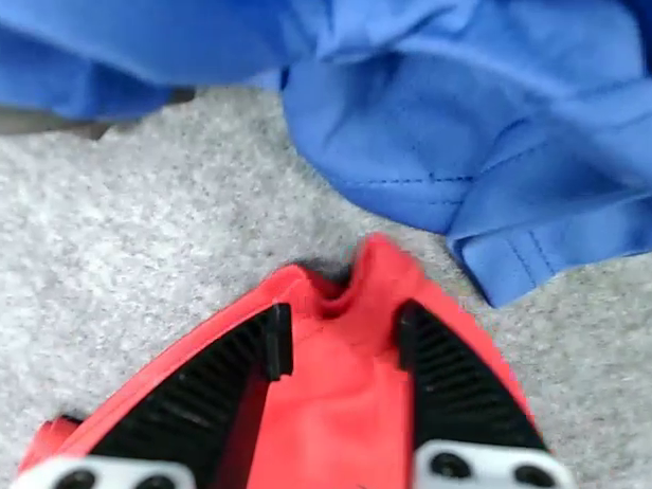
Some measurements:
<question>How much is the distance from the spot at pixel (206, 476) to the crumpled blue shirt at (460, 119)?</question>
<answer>Around 0.086 m</answer>
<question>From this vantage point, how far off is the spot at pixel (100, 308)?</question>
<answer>Around 0.144 m</answer>
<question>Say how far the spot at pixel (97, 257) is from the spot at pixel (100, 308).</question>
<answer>Around 0.019 m</answer>
